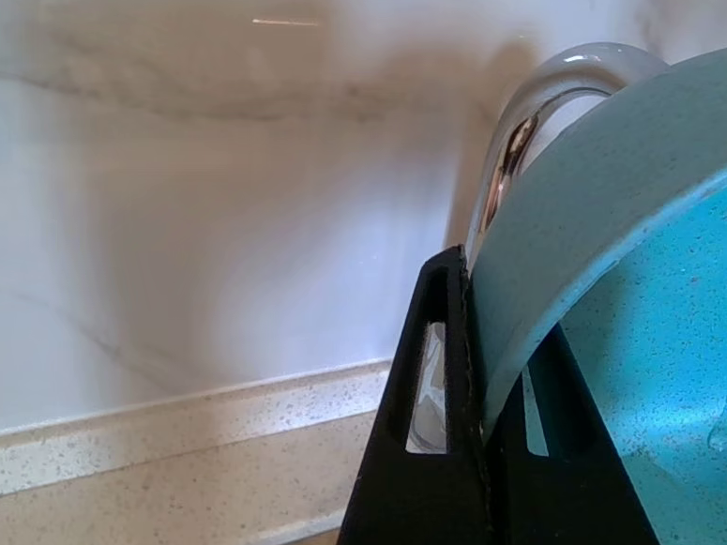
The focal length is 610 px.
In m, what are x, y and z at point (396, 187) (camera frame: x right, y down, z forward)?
(0.024, -0.059, 0.426)

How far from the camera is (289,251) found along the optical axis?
16.70 inches

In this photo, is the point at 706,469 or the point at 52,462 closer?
the point at 706,469

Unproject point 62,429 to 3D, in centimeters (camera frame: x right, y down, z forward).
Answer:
(-20.3, 10.7, 42.5)

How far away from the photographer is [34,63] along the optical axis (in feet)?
1.069

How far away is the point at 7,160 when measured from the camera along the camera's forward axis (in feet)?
1.129

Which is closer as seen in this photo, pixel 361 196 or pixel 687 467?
pixel 687 467

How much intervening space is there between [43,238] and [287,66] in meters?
0.174

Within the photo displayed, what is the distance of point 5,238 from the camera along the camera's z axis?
36.3 cm

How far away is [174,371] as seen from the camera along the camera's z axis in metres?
0.436

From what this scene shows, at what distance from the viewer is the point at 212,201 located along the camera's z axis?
0.391 meters

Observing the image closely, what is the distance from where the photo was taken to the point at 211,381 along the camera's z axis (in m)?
0.450

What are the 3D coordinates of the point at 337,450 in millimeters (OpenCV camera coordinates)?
(-19, 136, 463)

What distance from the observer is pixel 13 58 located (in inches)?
12.70

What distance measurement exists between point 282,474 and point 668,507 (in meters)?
0.326

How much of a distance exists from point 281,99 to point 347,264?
12.6 centimetres

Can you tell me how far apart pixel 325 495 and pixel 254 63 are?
0.947ft

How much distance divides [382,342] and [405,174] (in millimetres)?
137

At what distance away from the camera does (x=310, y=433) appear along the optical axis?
0.476 metres

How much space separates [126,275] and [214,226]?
2.46 inches

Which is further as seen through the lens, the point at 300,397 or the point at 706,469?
the point at 300,397
